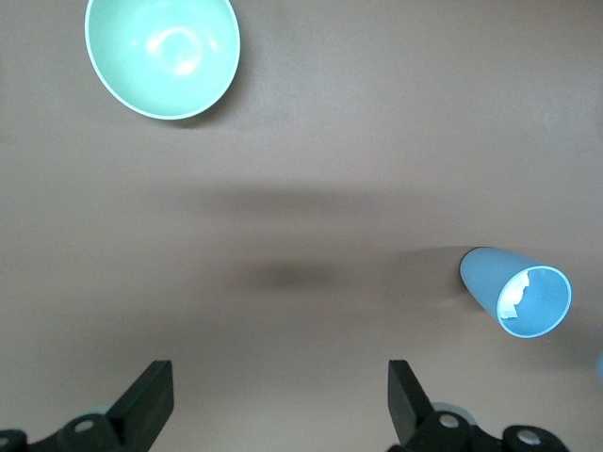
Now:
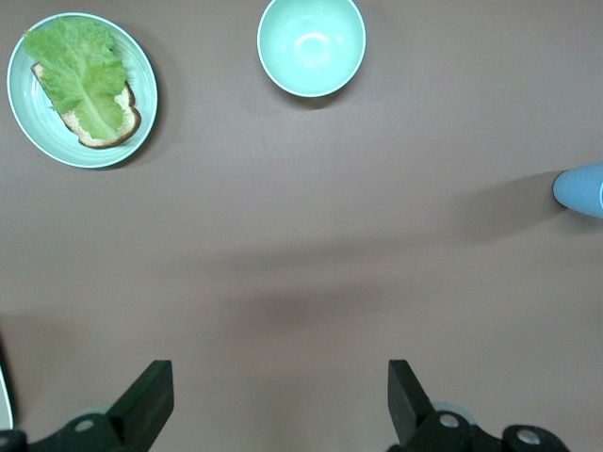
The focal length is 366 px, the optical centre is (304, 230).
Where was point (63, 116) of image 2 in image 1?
out of view
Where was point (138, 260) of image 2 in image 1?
out of view
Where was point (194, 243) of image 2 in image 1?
[11, 277]
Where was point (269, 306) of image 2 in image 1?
[110, 360]
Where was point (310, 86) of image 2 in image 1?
[173, 103]
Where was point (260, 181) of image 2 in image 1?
[103, 211]
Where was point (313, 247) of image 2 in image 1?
[168, 298]
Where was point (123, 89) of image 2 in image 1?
out of view
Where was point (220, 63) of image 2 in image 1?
[50, 46]
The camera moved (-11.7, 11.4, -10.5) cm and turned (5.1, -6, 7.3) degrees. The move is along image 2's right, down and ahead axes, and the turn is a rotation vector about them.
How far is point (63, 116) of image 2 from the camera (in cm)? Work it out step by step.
Same point in image 1: out of view, so can't triangulate
Depth: about 49.5 cm
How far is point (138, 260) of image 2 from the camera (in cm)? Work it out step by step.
Same point in image 1: out of view, so can't triangulate
Depth: about 55.1 cm
